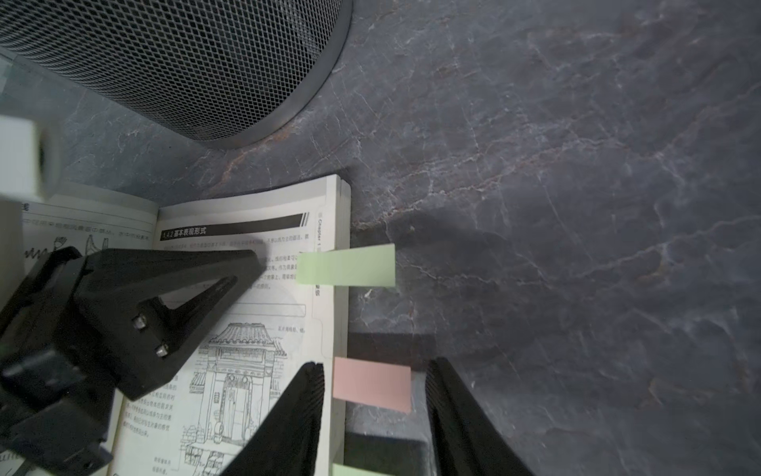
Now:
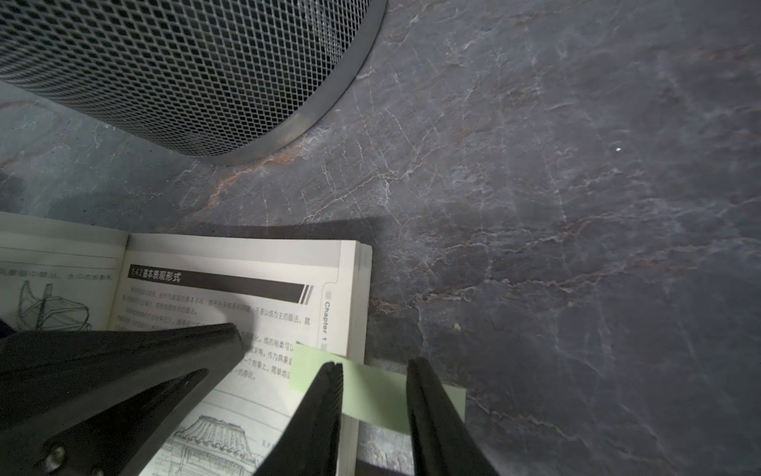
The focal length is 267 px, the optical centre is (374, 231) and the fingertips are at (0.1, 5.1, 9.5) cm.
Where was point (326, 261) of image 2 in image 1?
[316, 193]
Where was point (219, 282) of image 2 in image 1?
[237, 228]
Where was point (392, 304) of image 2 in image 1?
[367, 222]
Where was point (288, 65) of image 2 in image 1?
[282, 61]
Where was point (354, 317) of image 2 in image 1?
[339, 226]
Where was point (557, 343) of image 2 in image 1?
[476, 224]
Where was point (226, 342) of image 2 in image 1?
[249, 257]
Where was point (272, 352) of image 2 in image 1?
[282, 265]
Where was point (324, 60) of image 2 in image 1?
[307, 57]
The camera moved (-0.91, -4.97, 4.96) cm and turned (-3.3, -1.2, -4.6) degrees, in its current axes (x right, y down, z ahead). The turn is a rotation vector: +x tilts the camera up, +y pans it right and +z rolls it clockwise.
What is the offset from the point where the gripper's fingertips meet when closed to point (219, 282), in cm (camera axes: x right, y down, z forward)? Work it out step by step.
In image 1: (237, 228)
Lens distortion: small
Without the rotation = (237, 228) rotated by (3.3, 1.2, 4.6) degrees = (245, 202)
Shift in y = 202 - 282 = -80 px
Pixels from centre = 202 - 231 = -29 px
Depth = (focal length * move down - pixels from centre * move ahead) / shift = (267 * (-4.97) - (-29) * 4.96) / (-80) = (-1326.99 - (-143.84)) / (-80) = -1183.15 / (-80) = 14.8 cm
Right of the camera ≈ -8.6 cm
Down from the camera ≈ 2.7 cm
From the fingertips = (right, down, depth) - fingertips = (-8.6, 2.7, 14.8) - (0.1, 5.1, 9.5) = (-8.7, -2.4, 5.3) cm
Would closing now pinch that exact spot? no
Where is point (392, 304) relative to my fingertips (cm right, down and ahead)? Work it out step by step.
In image 1: (367, 222)
Lens distortion: small
Without the rotation = (367, 222) rotated by (3.3, 1.2, 4.6) degrees = (374, 206)
Shift in y = 206 - 304 = -98 px
Pixels from centre = 206 - 231 = -25 px
Depth = (focal length * move down - pixels from centre * move ahead) / shift = (267 * (-4.97) - (-25) * 4.96) / (-98) = (-1326.99 - (-124)) / (-98) = -1202.99 / (-98) = 12.3 cm
Right of the camera ≈ 0.8 cm
Down from the camera ≈ 3.1 cm
From the fingertips = (right, down, depth) - fingertips = (0.8, 3.1, 12.3) - (0.1, 5.1, 9.5) = (0.7, -2.0, 2.8) cm
Would closing now pinch that exact spot? no
